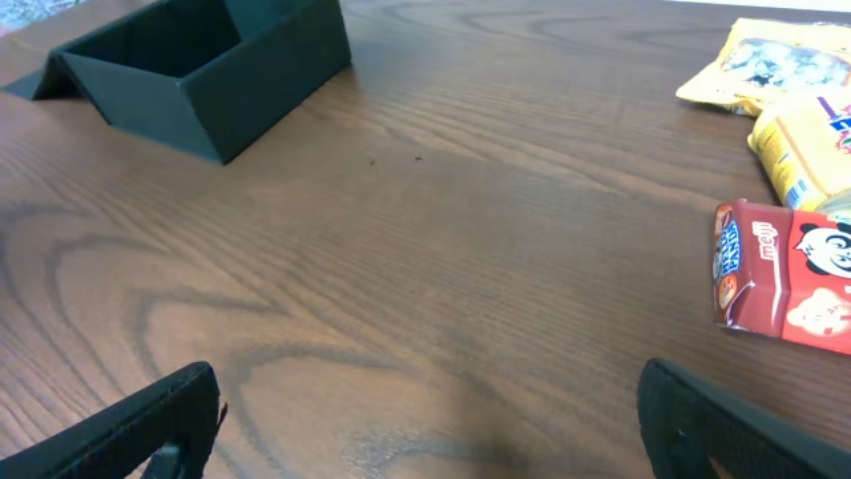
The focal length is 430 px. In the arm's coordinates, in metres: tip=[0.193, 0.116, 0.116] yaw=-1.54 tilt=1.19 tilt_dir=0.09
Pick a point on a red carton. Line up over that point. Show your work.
Red carton: pixel (781, 258)
Spot straight below the gripper: below the image
Error right in the image ≈ 0.160 m
Error up in the image ≈ 0.094 m
Image right, in the arm's axes = (cos(yaw), sin(yaw)) = (cos(-1.54), sin(-1.54)) = (0.031, -1.000)
Image up, in the arm's axes = (-sin(yaw), cos(yaw)) = (1.000, 0.031)
Move = error right · image right + error up · image up = 0.160 · (0.031, -1.000) + 0.094 · (1.000, 0.031) = (0.099, -0.157) m
Goal = tip + move = (0.193, 0.116) + (0.099, -0.157) = (0.292, -0.041) m
Length of the move = √(0.099² + (-0.157)²) = 0.186 m
Lined up already (within 0.02 m)? 0.186 ≥ 0.02, so no
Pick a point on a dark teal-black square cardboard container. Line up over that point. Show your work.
Dark teal-black square cardboard container: pixel (196, 87)
Spot straight below the gripper: below the image
Error right in the image ≈ -0.185 m
Error up in the image ≈ 0.270 m
Image right, in the arm's axes = (cos(yaw), sin(yaw)) = (cos(-1.54), sin(-1.54)) = (0.031, -1.000)
Image up, in the arm's axes = (-sin(yaw), cos(yaw)) = (1.000, 0.031)
Move = error right · image right + error up · image up = -0.185 · (0.031, -1.000) + 0.270 · (1.000, 0.031) = (0.264, 0.193) m
Goal = tip + move = (0.193, 0.116) + (0.264, 0.193) = (0.457, 0.309) m
Length of the move = √(0.264² + 0.193²) = 0.327 m
Lined up already (within 0.02 m)? 0.327 ≥ 0.02, so no
